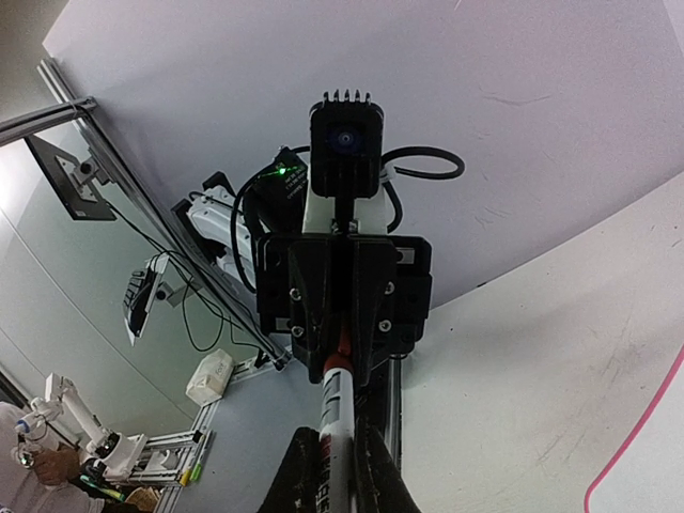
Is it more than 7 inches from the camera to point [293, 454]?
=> No.
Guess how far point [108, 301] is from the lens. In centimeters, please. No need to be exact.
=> 136 centimeters.
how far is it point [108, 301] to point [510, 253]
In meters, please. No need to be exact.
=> 1.49 meters.
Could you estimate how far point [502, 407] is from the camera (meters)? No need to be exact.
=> 0.43 meters.
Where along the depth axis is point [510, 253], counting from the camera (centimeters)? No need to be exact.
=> 65 centimeters.
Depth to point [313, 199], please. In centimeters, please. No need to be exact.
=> 21 centimeters.
